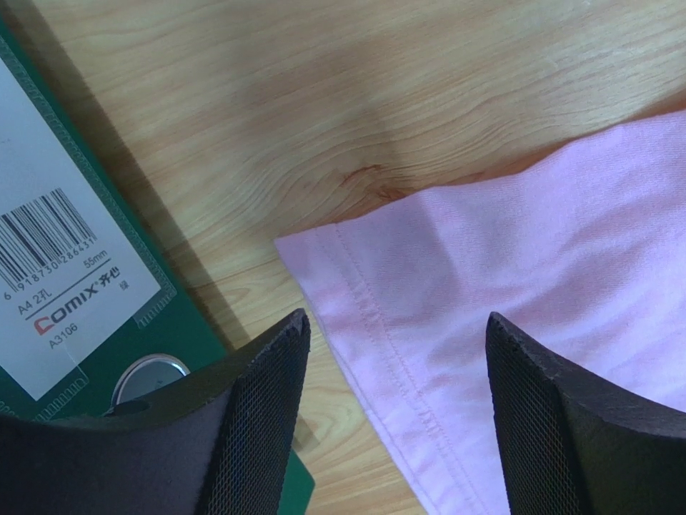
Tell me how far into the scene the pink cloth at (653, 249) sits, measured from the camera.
163mm
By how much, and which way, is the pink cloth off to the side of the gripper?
right: 91mm
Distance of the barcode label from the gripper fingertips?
100mm
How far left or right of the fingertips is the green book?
left: 84mm
